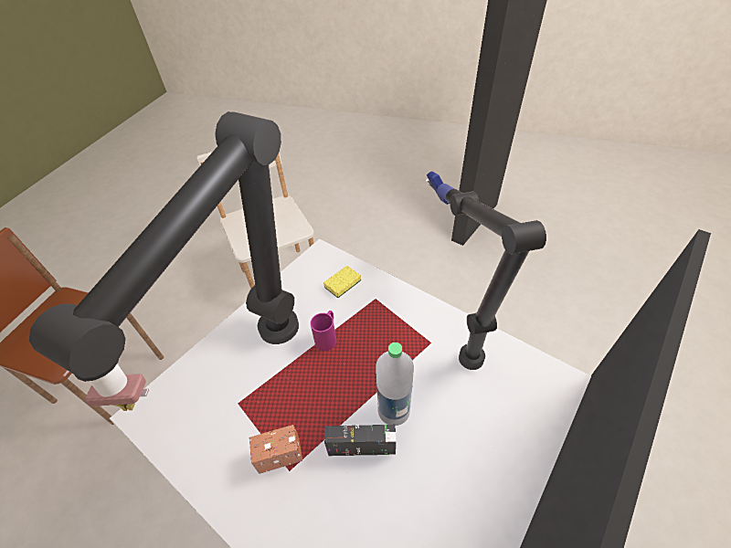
**Which of these is closer to the viewer: the mug at (323, 337) or the box at (275, 449)?**
The box.

**Which of these two is further from the camera: the surface at (556, 318), the sponge at (342, 281)?**
The surface at (556, 318).

**i need the depth for the surface at (636, 342)
Measure in cm.**
79.4 cm.

**distance camera the bottle at (394, 384)
Measure in cm.**
92.1 cm.

**how far between the surface at (636, 342) and the sponge at (342, 281)
Measure in cm.**
86.9 cm.

